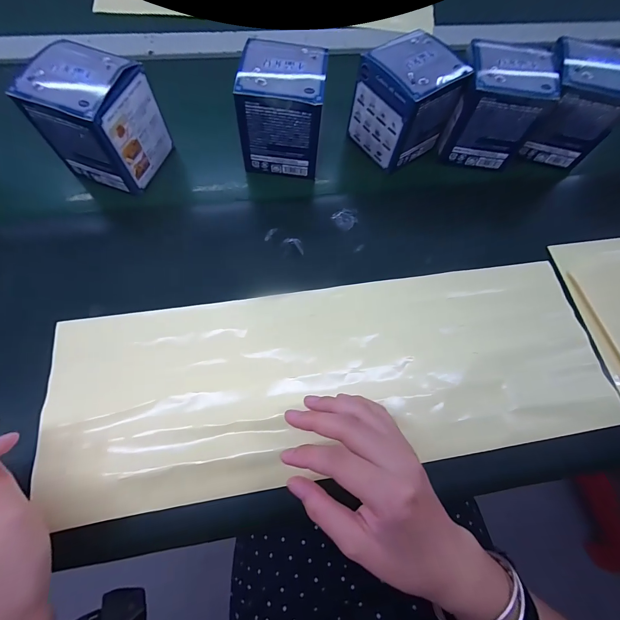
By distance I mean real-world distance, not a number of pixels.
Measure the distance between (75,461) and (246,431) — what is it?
13.0cm

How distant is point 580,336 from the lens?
0.309 metres

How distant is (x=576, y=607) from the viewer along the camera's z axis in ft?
3.263

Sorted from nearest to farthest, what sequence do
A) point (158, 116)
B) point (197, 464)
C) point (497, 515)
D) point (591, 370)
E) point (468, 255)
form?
point (197, 464) → point (591, 370) → point (158, 116) → point (468, 255) → point (497, 515)

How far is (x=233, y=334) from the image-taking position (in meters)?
0.293

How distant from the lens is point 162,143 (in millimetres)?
351

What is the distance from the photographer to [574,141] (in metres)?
0.364

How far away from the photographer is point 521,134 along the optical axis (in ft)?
1.121

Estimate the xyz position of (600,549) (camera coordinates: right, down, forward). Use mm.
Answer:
(833, 686, 917)

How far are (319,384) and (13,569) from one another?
0.213 meters

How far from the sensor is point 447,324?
430mm

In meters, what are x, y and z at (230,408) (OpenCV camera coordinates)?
(-0.068, 0.083, 0.271)

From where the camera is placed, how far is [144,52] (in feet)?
1.406

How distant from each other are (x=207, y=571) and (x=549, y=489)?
1025 millimetres

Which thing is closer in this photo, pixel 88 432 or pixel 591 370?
pixel 88 432

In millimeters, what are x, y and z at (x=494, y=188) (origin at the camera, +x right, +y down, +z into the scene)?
(261, -173, 454)

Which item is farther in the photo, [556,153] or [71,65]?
[556,153]

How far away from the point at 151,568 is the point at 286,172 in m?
0.654

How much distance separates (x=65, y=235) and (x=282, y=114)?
0.970ft

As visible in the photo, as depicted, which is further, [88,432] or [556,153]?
[556,153]

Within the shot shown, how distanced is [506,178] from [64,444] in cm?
57.4

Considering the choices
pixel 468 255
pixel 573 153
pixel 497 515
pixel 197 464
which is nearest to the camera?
pixel 197 464

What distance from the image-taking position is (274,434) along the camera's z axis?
0.260m
